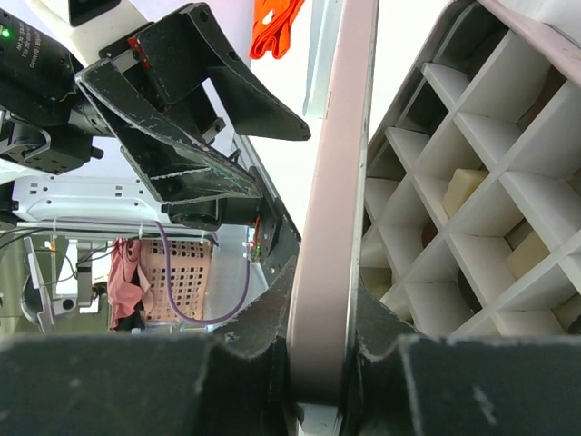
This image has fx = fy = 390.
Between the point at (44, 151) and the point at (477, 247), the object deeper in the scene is the point at (44, 151).
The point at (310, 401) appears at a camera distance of 6.4 centimeters.
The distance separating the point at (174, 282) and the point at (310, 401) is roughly 101.4 centimeters.
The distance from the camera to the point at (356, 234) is 7.6 centimeters.
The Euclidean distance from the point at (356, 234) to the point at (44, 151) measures 37.6 centimeters.
